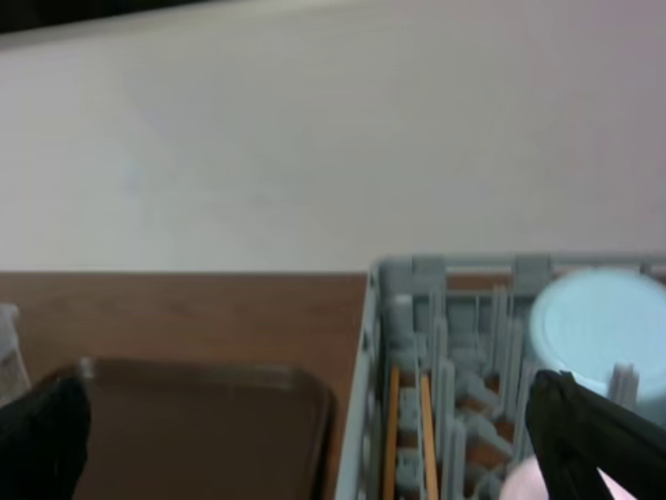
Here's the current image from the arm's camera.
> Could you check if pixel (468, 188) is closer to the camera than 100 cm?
yes
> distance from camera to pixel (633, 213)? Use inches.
22.7 in
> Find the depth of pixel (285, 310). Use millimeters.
570 mm
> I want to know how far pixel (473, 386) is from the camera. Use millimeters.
396 mm
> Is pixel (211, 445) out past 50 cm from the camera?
no
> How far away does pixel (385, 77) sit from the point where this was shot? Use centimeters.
55.7 cm
